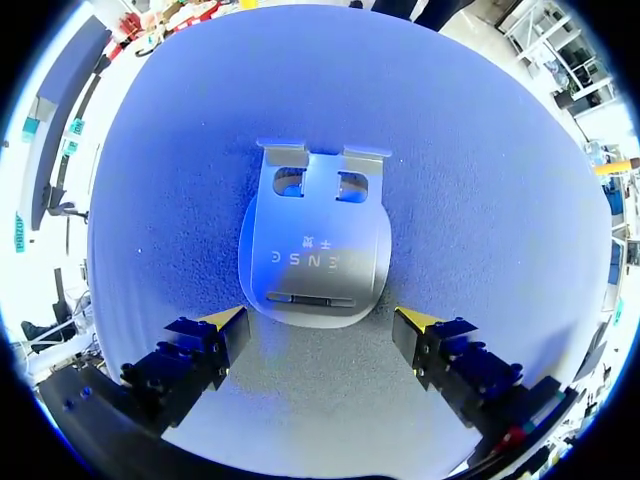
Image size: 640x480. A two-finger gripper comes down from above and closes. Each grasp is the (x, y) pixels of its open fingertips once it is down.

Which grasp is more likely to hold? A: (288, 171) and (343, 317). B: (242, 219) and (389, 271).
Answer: B

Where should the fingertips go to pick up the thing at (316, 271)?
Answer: [[241, 232], [391, 242]]

